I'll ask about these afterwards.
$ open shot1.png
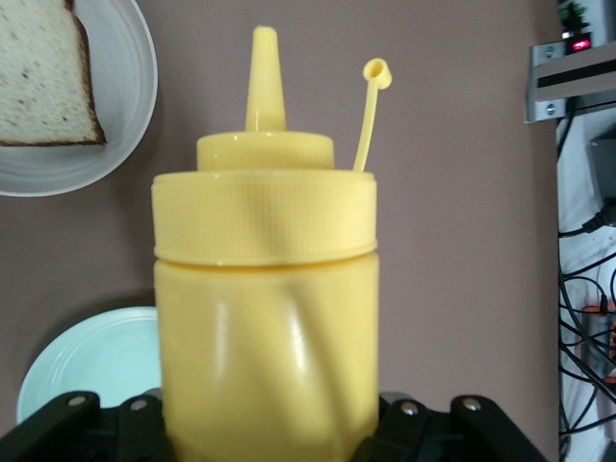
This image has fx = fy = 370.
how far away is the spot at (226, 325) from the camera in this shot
Its depth is about 7.1 cm.
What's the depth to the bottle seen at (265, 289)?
The camera is 7.0 cm from the bottle seen at (265, 289).
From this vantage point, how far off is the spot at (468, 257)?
Roughly 43.3 cm.
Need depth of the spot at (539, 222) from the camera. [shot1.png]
Maybe 45.0 cm.
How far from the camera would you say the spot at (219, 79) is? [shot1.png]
It's roughly 32.9 cm from the lens.
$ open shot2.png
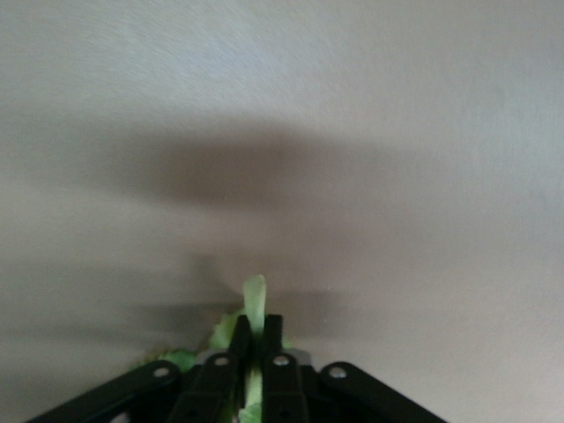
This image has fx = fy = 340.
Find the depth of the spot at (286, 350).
It's 13.3 cm away.
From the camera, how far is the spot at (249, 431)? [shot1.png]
Close to 7.4 cm.
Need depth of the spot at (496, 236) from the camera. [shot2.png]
I'd estimate 17.9 cm.
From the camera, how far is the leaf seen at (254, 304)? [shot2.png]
It's 15.9 cm away.
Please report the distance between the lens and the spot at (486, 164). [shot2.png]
16.6 cm or so.
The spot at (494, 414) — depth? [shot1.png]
The camera is 9.8 cm from the spot at (494, 414).
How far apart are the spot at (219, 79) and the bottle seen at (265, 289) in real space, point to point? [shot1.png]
The distance is about 30.6 cm.
